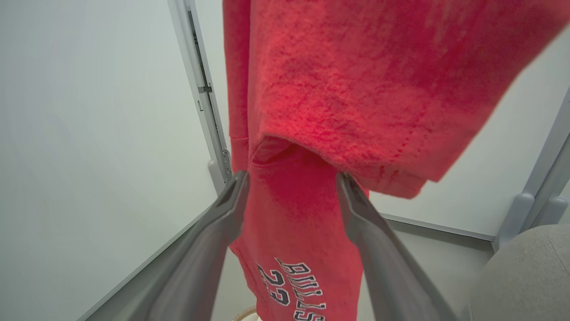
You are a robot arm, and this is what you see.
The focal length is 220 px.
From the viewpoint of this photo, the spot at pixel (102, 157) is 52.8cm away.
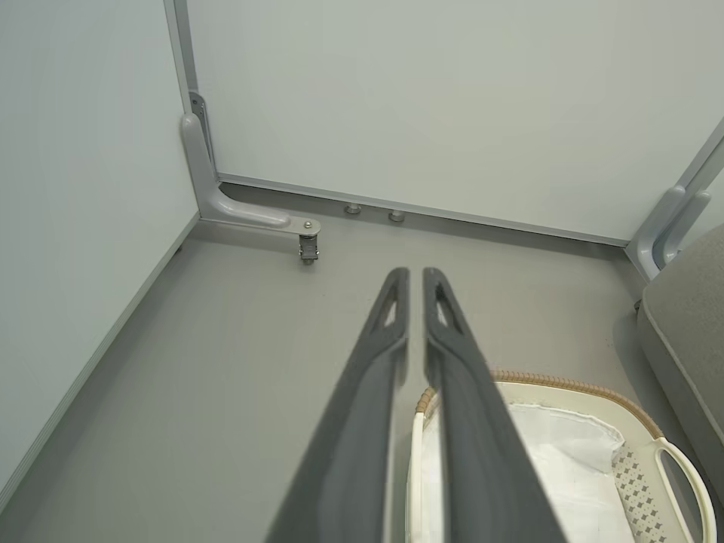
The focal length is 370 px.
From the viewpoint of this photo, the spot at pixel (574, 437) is 47.0cm away.
